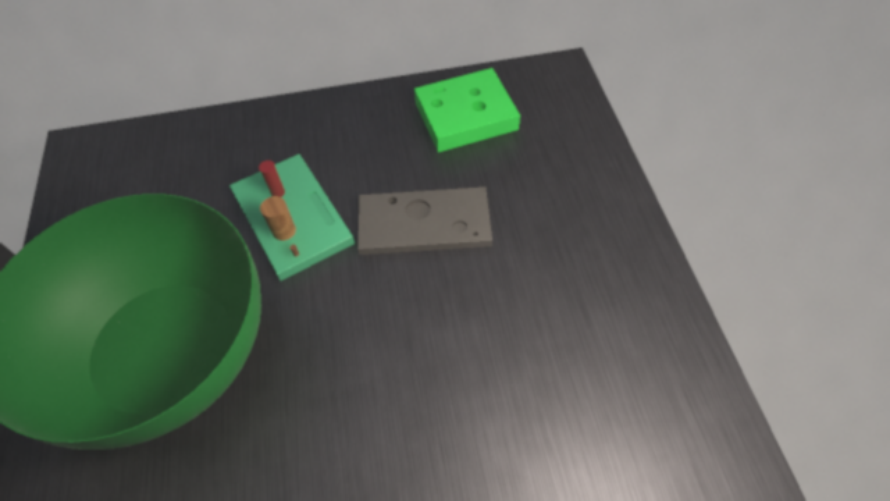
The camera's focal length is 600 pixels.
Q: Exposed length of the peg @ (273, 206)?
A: About 4.6 cm
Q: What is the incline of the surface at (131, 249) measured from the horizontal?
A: About 56°
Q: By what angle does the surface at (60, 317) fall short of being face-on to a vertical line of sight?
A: About 49°
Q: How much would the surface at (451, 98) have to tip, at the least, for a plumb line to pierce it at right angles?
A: About 1°
